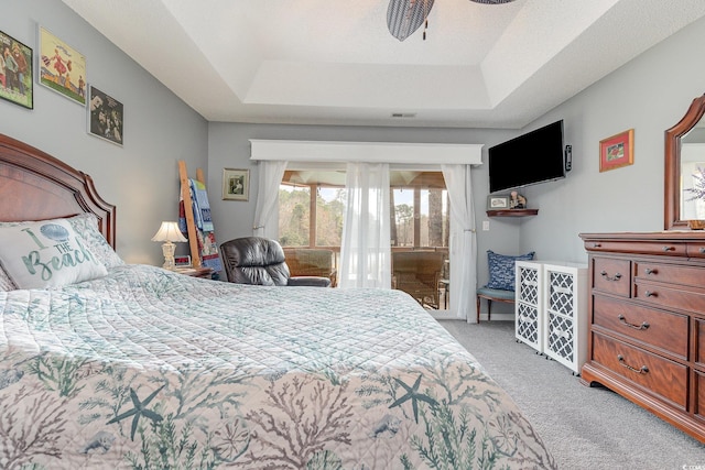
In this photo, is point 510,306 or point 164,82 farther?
point 510,306

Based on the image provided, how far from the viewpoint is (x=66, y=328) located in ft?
3.64

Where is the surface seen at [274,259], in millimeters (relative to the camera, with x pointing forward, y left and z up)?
(3574, 786, -245)

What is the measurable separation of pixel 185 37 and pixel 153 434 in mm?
2606

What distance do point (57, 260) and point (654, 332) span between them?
3.04 m

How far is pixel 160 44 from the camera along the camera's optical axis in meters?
2.59

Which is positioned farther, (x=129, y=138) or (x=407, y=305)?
(x=129, y=138)

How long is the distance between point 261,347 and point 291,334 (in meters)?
0.17

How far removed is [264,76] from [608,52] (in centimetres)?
296

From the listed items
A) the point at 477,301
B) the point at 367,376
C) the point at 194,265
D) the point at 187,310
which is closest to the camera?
the point at 367,376

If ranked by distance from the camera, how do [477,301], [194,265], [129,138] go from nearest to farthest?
1. [129,138]
2. [194,265]
3. [477,301]

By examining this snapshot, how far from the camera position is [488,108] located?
370cm

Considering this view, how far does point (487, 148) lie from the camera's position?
4.36 meters

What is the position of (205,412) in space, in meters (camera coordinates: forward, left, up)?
(0.78, 0.32, -0.39)

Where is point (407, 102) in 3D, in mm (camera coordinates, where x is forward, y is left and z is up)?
(3707, -572, 1388)

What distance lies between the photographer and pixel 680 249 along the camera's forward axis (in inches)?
70.4

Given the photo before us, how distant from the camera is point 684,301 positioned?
180 cm

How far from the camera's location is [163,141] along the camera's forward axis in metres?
3.32

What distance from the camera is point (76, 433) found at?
2.50 feet

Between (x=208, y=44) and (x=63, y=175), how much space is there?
1390 mm

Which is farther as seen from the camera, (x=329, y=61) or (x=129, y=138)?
(x=329, y=61)

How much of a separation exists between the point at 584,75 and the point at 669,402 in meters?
2.51

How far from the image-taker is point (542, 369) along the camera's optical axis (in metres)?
2.77
